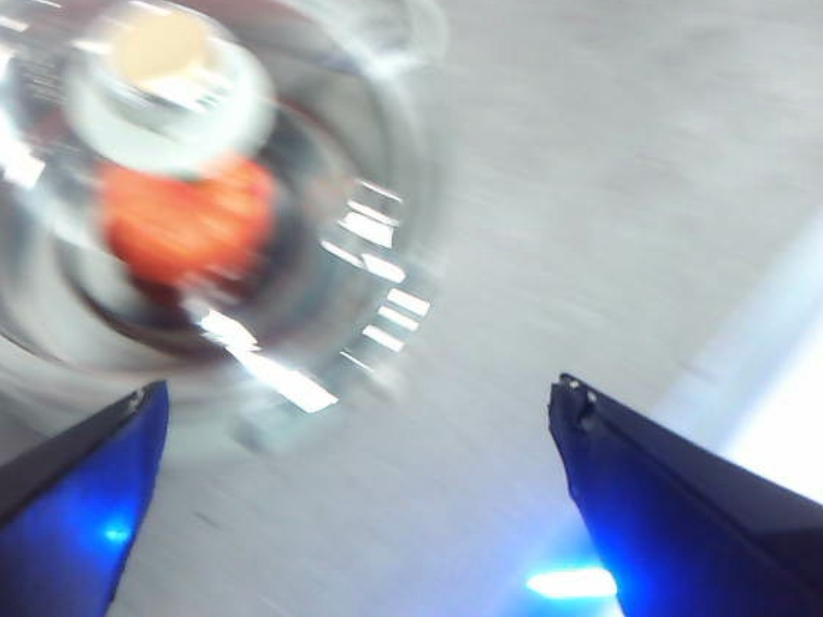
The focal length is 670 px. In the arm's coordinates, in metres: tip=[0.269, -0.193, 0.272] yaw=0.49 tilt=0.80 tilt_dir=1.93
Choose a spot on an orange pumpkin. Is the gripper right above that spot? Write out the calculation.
Orange pumpkin: at (187, 220)
Where the gripper would land: (302, 514)
Gap right in the image ~ -0.062 m
Gap up in the image ~ 0.119 m
Image right, in the arm's axes = (cos(yaw), sin(yaw)) = (cos(0.49), sin(0.49)) = (0.882, 0.471)
Image up, in the arm's axes = (-sin(yaw), cos(yaw)) = (-0.471, 0.882)
Move = gap right * image right + gap up * image up = -0.062 * (0.882, 0.471) + 0.119 * (-0.471, 0.882) = (-0.111, 0.076) m
Goal = tip + move = (0.269, -0.193) + (-0.111, 0.076) = (0.158, -0.117) m
Distance to move = sqrt((-0.111)**2 + 0.076**2) = 0.135 m
Lined up (within 0.02 m)? 0.135 >= 0.02, so no
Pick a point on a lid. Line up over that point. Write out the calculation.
Lid: at (161, 162)
Where the gripper would land: (302, 514)
Gap right in the image ~ -0.065 m
Gap up in the image ~ 0.113 m
Image right, in the arm's axes = (cos(yaw), sin(yaw)) = (cos(0.49), sin(0.49)) = (0.882, 0.471)
Image up, in the arm's axes = (-sin(yaw), cos(yaw)) = (-0.471, 0.882)
Move = gap right * image right + gap up * image up = -0.065 * (0.882, 0.471) + 0.113 * (-0.471, 0.882) = (-0.111, 0.069) m
Goal = tip + move = (0.269, -0.193) + (-0.111, 0.069) = (0.158, -0.124) m
Distance to move = sqrt((-0.111)**2 + 0.069**2) = 0.131 m
Lined up already (within 0.02 m)? 0.131 >= 0.02, so no
